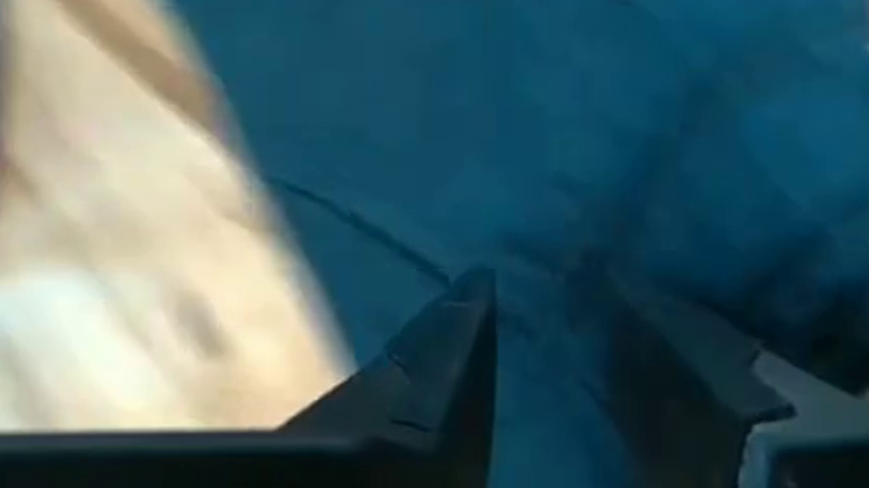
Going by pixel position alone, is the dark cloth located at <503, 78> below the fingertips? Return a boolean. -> False
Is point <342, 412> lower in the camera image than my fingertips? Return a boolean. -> True
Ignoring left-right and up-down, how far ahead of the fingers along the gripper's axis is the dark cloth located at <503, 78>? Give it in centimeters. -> 7.0 centimeters
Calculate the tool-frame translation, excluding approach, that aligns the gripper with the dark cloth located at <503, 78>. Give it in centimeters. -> Left: 0.7 centimeters, then up: 2.1 centimeters
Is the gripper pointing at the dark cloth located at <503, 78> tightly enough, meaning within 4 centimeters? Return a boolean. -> True
